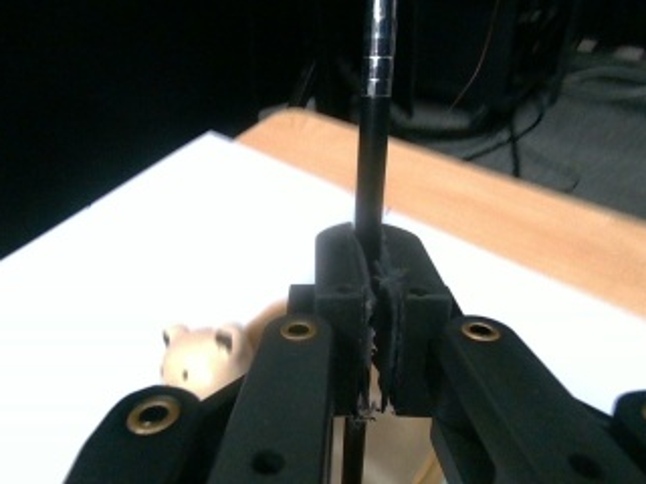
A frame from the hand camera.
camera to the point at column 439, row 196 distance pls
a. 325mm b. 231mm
a.
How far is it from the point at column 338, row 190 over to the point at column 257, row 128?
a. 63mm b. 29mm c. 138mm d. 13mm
c.
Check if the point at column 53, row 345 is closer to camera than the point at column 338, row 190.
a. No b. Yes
b.
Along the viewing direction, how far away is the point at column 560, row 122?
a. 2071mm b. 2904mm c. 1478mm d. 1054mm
c.
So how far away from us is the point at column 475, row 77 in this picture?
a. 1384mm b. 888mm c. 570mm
a.
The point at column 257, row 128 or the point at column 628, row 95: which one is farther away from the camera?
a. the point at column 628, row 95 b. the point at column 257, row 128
a.
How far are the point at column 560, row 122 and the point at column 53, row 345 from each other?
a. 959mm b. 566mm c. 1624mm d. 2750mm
c.
